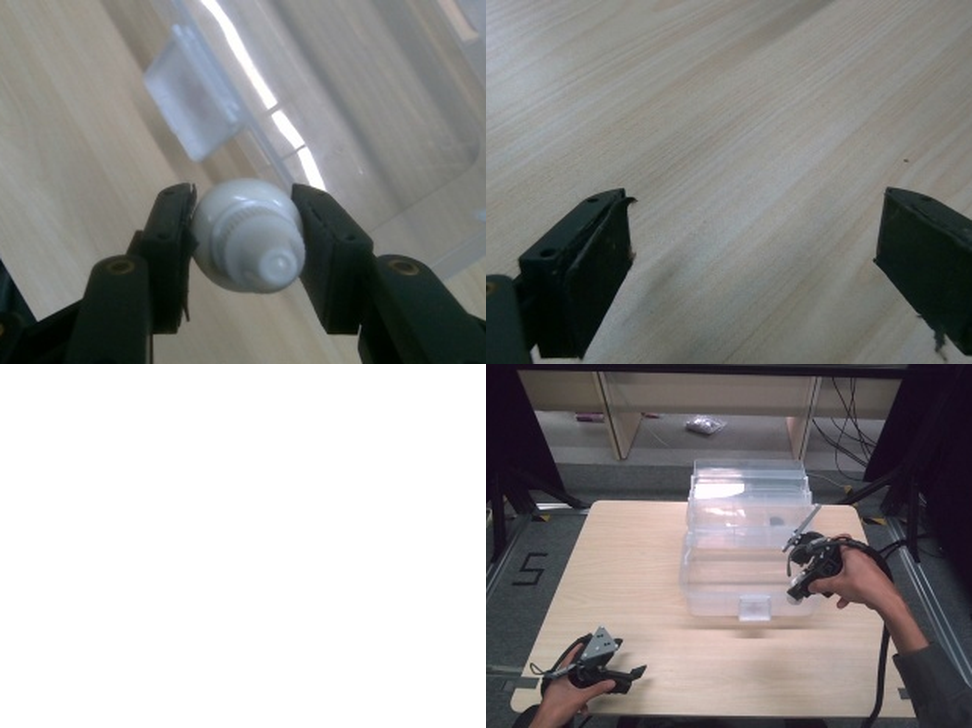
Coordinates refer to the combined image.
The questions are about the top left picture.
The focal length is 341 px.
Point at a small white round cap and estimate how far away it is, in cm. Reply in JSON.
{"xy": [247, 235], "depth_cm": 7.7}
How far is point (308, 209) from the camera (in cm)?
9.1
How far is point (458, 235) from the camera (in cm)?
27.8
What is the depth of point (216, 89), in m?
0.18
